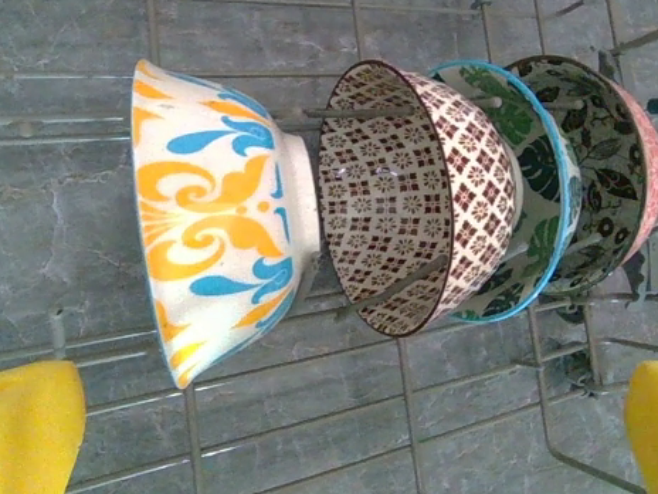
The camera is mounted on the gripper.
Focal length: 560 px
Input: To drag the teal-rimmed leaf bowl at pixel column 528, row 176 toward the middle of the image, which side of it do you hold, left or right?
Output: left
Input: Where should a robot be, right or left of the teal-rimmed leaf bowl at pixel column 528, row 176, to push it away from the side edge of the picture it's nearest?
Output: right
